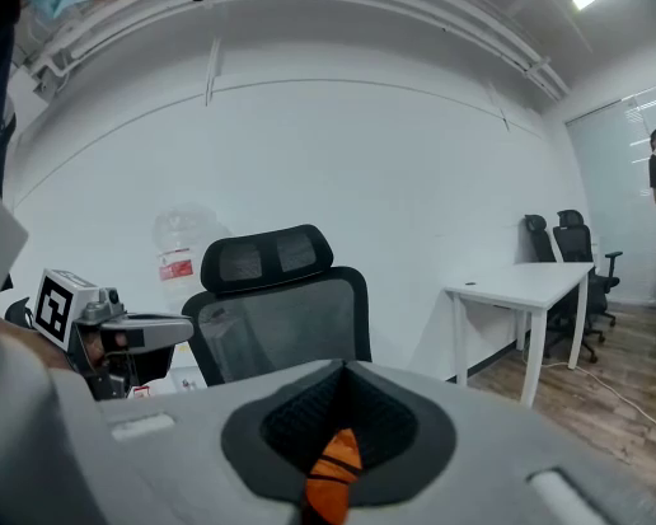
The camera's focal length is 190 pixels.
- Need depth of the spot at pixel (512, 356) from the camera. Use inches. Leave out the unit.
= 45.6
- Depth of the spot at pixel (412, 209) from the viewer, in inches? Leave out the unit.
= 41.3
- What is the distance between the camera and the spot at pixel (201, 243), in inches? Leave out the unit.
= 27.4
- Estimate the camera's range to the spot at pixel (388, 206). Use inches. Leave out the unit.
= 40.4
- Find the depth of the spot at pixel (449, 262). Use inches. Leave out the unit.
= 42.9
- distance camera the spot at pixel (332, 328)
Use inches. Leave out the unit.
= 21.8
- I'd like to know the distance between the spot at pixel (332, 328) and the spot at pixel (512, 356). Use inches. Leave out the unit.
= 71.8
